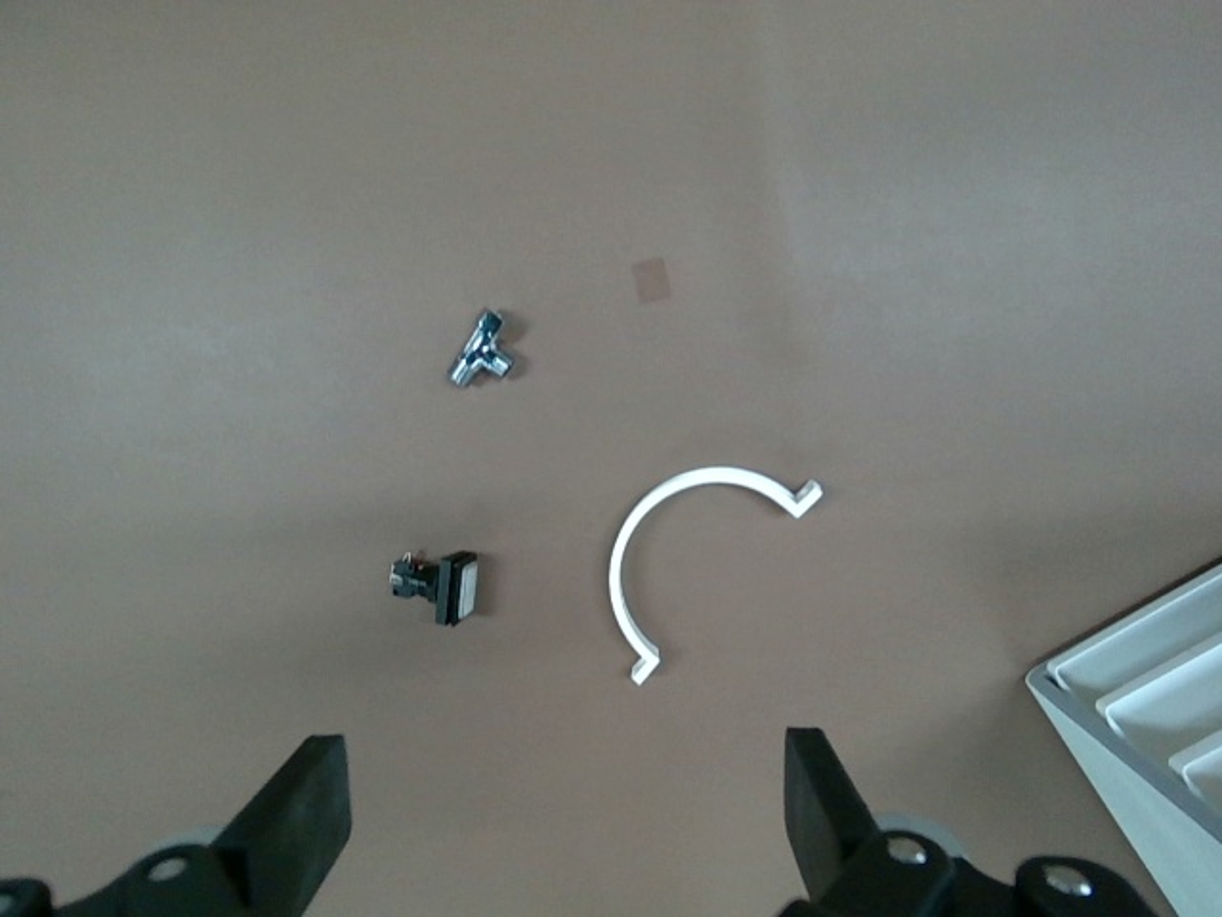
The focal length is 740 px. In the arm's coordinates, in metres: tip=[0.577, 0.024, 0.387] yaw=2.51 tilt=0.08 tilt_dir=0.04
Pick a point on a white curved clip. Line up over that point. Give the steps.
White curved clip: pixel (621, 558)
Where the gripper would land: (636, 476)
Error right in the image: about -0.013 m
Error up in the image: about -0.062 m
Image right, in the arm's axes = (cos(yaw), sin(yaw)) = (cos(2.51), sin(2.51)) = (-0.807, 0.590)
Image up, in the arm's axes = (-sin(yaw), cos(yaw)) = (-0.590, -0.807)
Move = error right * image right + error up * image up = -0.013 * (-0.807, 0.590) + (-0.062) * (-0.590, -0.807) = (0.047, 0.042) m
Goal = tip + move = (0.577, 0.024) + (0.047, 0.042) = (0.624, 0.066) m
Distance to move = sqrt(0.047^2 + 0.042^2) = 0.063 m
Lined up before the move (within 0.02 m)? 0.063 >= 0.02, so no
